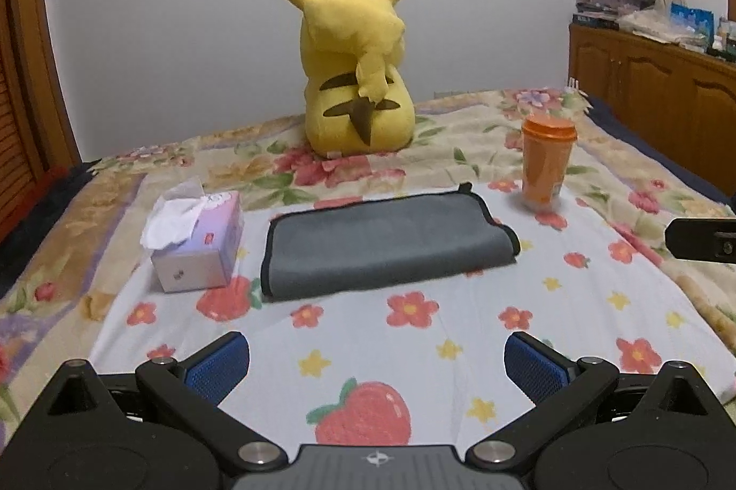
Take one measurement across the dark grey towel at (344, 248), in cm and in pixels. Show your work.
True size ≈ 29.8 cm
Edge pixels: (262, 263), (495, 222)
Size in the image = √((495 - 262)² + (263 - 222)²) = 237 px
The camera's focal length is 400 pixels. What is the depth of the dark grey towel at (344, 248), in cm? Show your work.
Distance from the camera = focal length · true size / size in the image = 400 · 29.8 / 237 = 50.3 cm
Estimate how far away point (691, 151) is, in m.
1.116
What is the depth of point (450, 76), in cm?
174.1
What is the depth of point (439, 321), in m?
0.385
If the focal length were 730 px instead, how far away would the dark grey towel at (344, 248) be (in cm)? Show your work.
Distance from the camera = focal length · true size / size in the image = 730 · 29.8 / 237 = 91.8 cm
